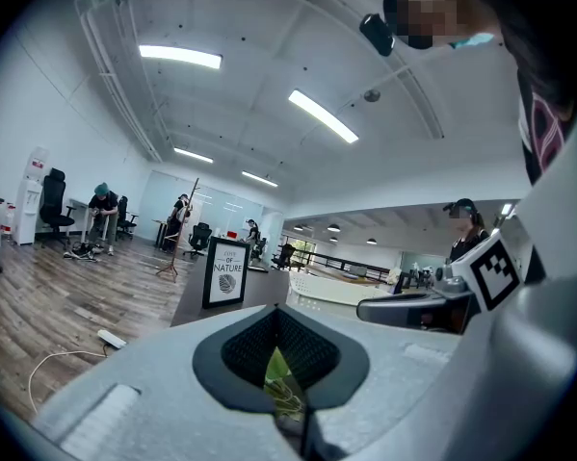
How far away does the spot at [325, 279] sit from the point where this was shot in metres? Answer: 0.50m
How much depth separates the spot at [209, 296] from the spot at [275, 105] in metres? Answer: 2.17m
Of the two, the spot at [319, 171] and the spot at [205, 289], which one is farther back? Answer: The spot at [319, 171]
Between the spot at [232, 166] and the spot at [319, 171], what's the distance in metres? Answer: 3.08m
